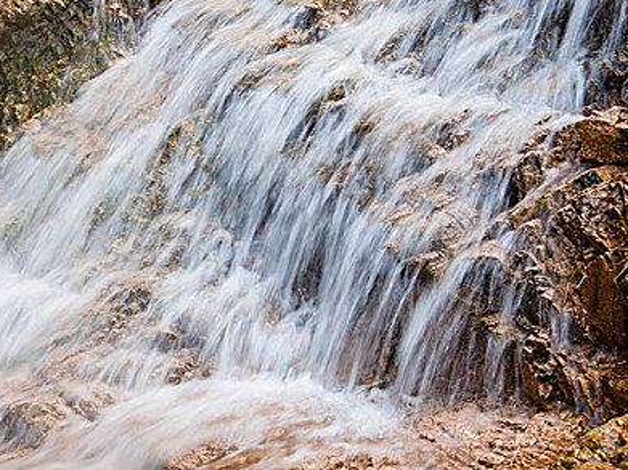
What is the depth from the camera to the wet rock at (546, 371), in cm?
276.6
